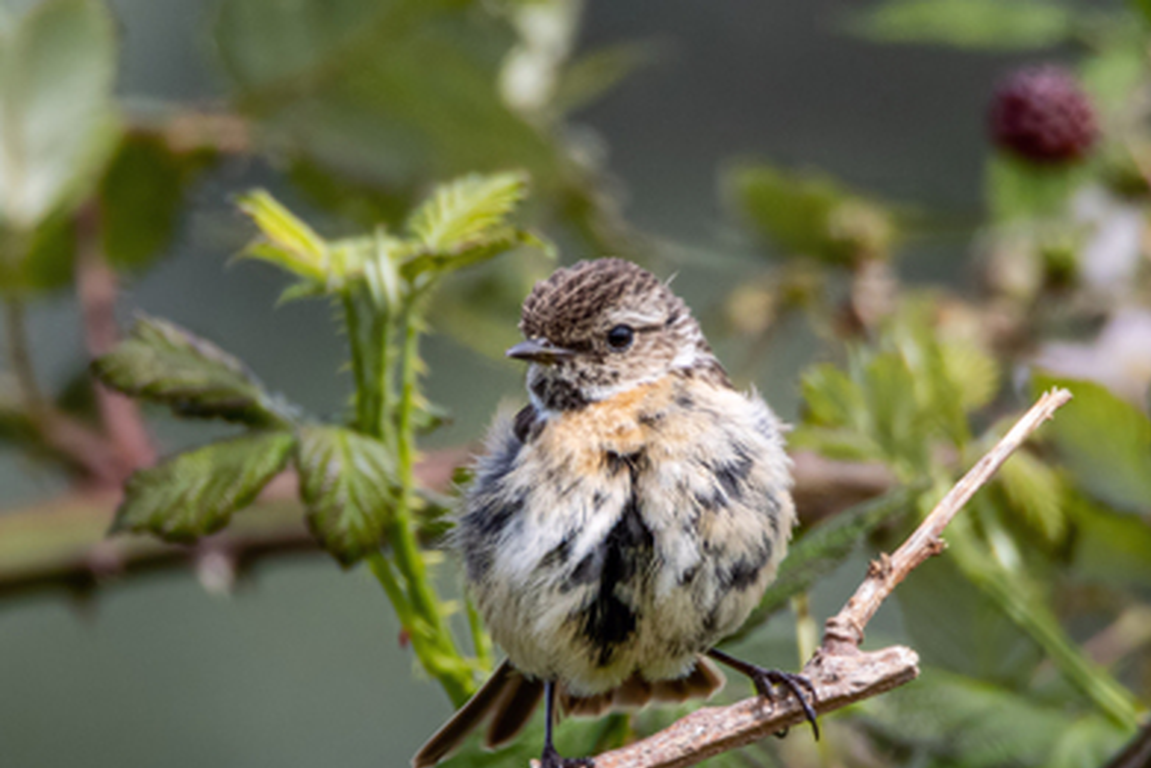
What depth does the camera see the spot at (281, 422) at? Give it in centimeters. Its depth is about 34.1 cm.
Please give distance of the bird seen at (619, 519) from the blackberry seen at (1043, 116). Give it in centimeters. About 15.4 cm.
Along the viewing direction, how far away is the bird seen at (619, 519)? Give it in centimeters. Around 37.2 cm.
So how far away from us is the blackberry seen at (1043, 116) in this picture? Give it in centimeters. About 47.1 cm.
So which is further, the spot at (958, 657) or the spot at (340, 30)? The spot at (340, 30) is deeper.
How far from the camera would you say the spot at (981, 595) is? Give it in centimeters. 37.6 cm or so.
